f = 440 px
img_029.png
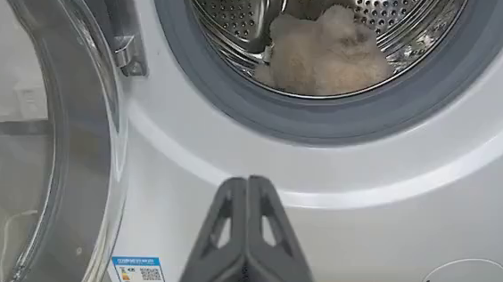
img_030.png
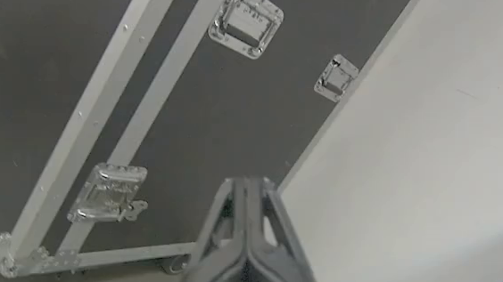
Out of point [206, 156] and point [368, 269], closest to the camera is point [206, 156].
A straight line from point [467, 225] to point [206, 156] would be 62.6 cm long.
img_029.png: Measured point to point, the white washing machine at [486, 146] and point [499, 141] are 1.4 cm apart.
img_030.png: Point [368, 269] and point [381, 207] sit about 17.1 cm from each other.
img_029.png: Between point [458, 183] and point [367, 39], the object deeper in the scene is point [367, 39].
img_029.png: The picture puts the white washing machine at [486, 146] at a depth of 47.1 cm.
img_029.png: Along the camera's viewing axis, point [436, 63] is 46.7 cm out.
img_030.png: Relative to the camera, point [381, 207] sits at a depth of 113.4 cm.
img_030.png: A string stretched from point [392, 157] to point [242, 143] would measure 42.9 cm.
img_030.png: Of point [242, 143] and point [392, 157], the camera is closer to point [242, 143].
